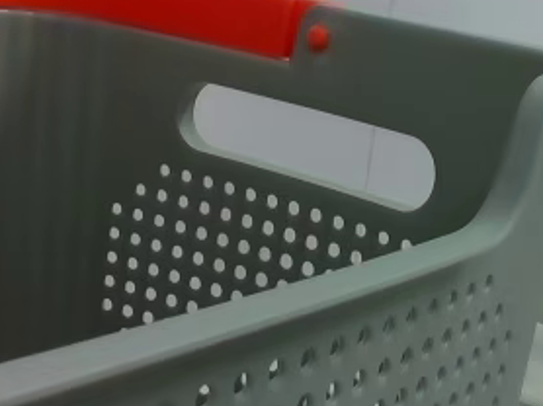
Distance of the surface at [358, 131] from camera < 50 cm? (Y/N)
N
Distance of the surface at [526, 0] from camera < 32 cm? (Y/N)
N
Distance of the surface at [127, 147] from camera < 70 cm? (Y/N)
Y
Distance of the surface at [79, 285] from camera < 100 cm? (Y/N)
Y
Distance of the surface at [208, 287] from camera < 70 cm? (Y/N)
Y
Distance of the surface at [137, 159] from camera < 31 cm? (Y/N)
N
